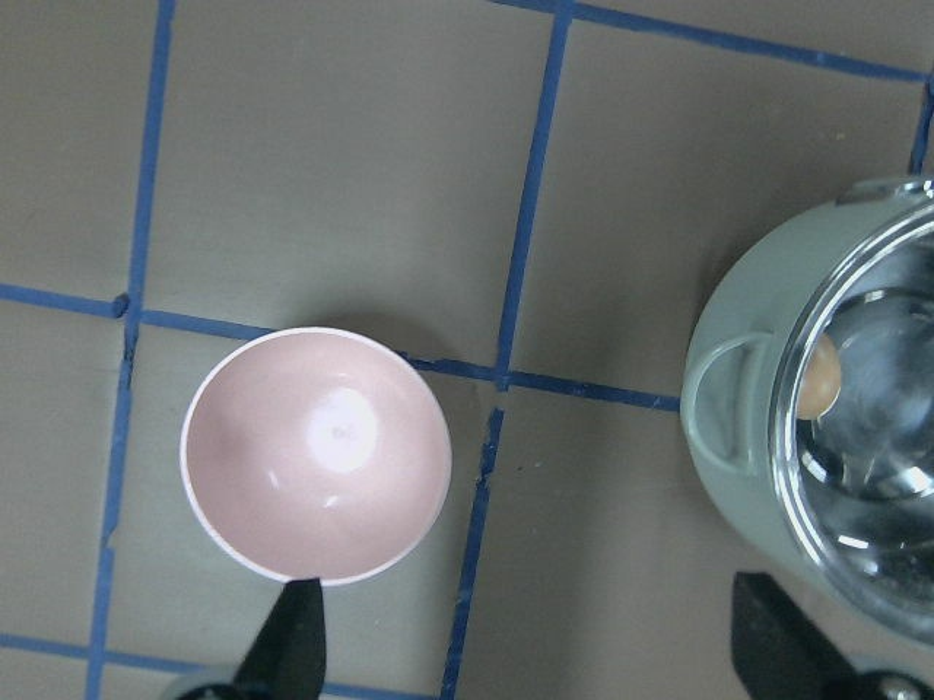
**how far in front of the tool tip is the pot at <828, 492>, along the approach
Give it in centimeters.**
about 24.4cm

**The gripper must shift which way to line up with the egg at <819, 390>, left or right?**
right

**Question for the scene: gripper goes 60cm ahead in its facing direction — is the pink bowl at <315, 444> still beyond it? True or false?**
false

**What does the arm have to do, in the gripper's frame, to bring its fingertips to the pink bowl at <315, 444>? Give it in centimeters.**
11.4cm to the left; 3.2cm down; 27.1cm forward

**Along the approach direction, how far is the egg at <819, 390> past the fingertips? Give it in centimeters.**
about 21.8cm

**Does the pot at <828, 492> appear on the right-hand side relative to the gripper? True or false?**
true

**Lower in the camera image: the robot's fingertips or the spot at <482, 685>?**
the spot at <482, 685>

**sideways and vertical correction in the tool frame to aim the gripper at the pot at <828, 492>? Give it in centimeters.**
20.1cm to the right; 5.4cm down

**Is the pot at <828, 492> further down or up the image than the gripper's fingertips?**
up

